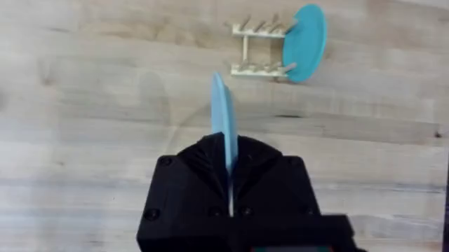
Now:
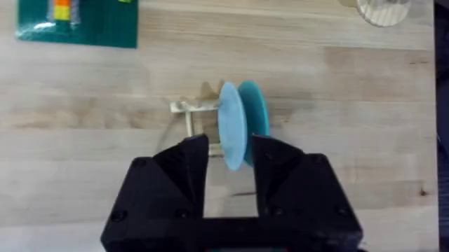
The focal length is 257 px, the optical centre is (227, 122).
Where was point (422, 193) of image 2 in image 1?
[437, 135]
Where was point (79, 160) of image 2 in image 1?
[152, 68]
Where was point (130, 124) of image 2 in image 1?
[195, 42]
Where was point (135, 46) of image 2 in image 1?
out of view
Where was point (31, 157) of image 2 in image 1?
[113, 60]
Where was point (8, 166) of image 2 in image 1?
[94, 66]
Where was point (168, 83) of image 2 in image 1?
[231, 12]
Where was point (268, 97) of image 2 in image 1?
hidden
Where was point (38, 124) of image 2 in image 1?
[121, 33]
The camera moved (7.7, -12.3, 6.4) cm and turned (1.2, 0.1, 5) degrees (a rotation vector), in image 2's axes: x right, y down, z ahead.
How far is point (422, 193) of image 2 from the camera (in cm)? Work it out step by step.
Match in image 1: (437, 135)
Lens distortion: small
Corrected for the turn = (437, 135) rotated by (-1.2, -0.1, -5) degrees = (437, 122)
Disparity in y = 122 - 193 = -71 px
Pixels from centre = 122 - 122 = 0 px
Depth = (focal length * move down - pixels from centre * move ahead) / disparity = (257 * (-12.3) - 0 * 6.4) / (-71) = (-3161.1 - 0) / (-71) = -3161.1 / (-71) = 44.5 cm
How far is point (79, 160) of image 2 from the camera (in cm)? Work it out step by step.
Match in image 1: (152, 68)
Lens distortion: small
Corrected for the turn = (152, 68) rotated by (-1.2, -0.1, -5) degrees = (148, 80)
Disparity in y = 80 - 160 = -80 px
Pixels from centre = 80 - 122 = -42 px
Depth = (focal length * move down - pixels from centre * move ahead) / disparity = (257 * (-12.3) - (-42) * 6.4) / (-80) = (-3161.1 - (-268.8)) / (-80) = -2892.3 / (-80) = 36.2 cm
